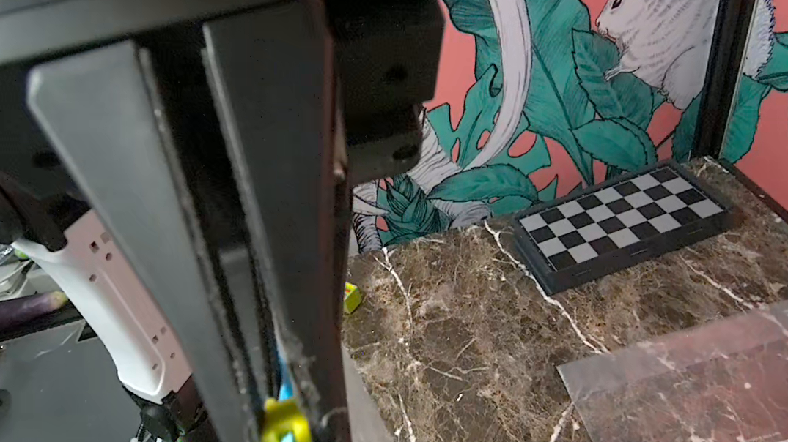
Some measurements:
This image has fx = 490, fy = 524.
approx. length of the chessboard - 9.8 inches
